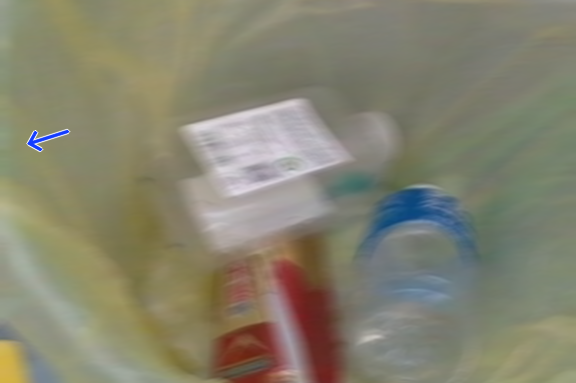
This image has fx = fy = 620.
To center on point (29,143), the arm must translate left.
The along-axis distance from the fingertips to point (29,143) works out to eleven centimetres.
